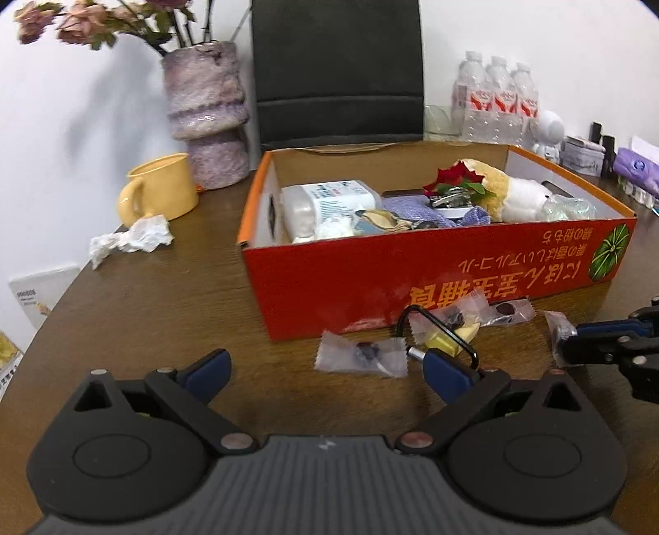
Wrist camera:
point (x=114, y=60) observed depth = 38.3cm
point (x=501, y=320)–point (x=259, y=428) distance = 16.6cm
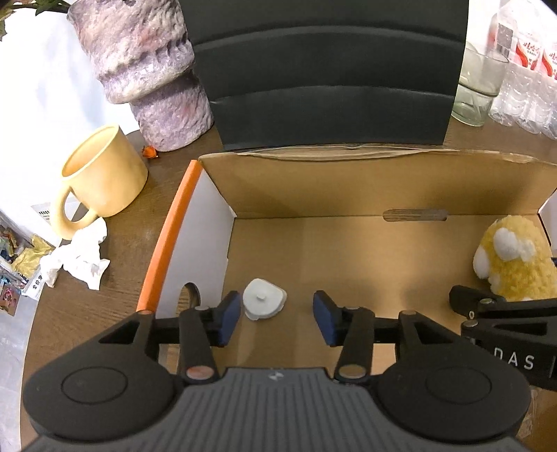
point (x=332, y=13) observed depth = 15.6cm
point (x=165, y=102)–point (x=400, y=178) distance = 26.3cm
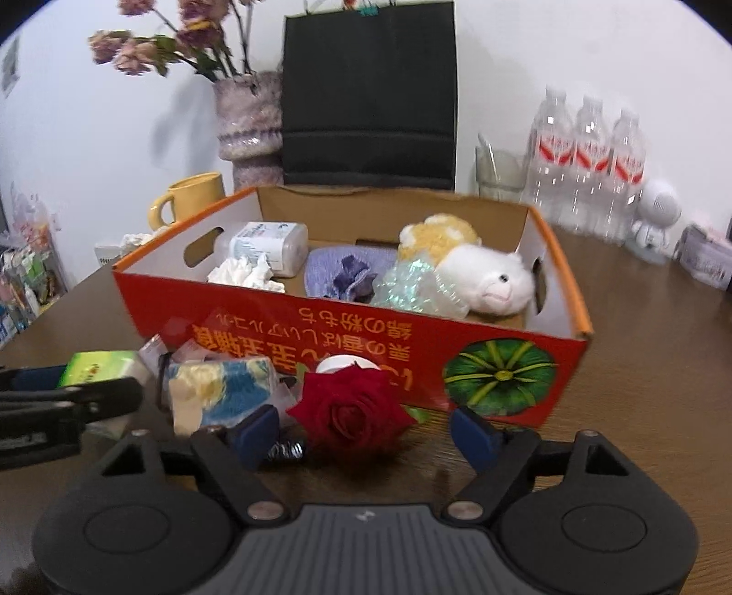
point (x=314, y=51) observed depth = 35.8cm
point (x=314, y=51)–point (x=179, y=541) distance = 53.4cm
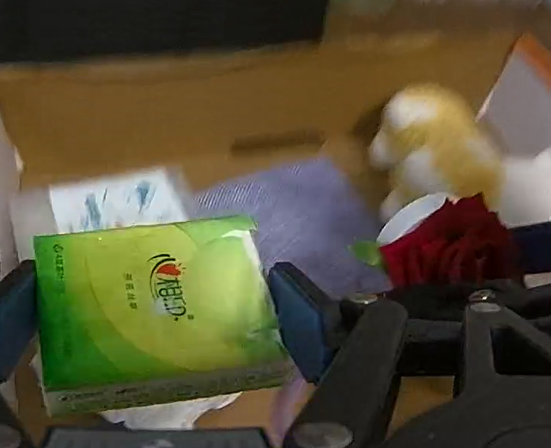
point (x=340, y=238) observed depth = 28.7cm
point (x=522, y=132)–point (x=390, y=338) distance = 30.0cm
